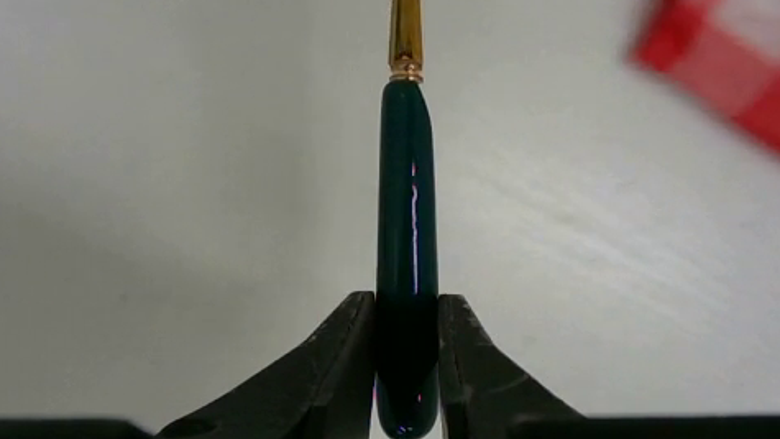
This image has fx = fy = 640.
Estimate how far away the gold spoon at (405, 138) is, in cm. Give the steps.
True size: about 1.2 cm
Opposite edges: (380, 138), (432, 138)
Size in the image = 432 - 380 = 52 px
Depth = focal length * true size / size in the image = 640 * 1.2 / 52 = 14.8 cm
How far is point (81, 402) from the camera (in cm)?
21.1
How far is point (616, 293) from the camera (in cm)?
25.0
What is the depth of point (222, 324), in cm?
22.0
